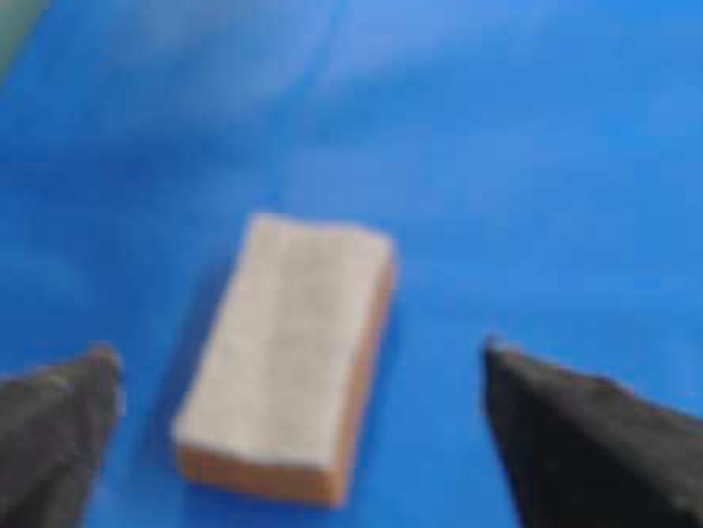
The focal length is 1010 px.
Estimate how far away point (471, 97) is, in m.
0.462
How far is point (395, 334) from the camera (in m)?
0.390
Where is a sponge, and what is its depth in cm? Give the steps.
Pixel: (290, 358)
Opposite edges: (251, 495), (314, 222)
Apparent span = √((314 - 251)² + (495 - 222)²) = 280 px
Real span ≈ 10.3 cm
Depth = focal length × real span / apparent span = 1010 × 10.3 / 280 = 37.2 cm
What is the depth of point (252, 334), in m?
0.349
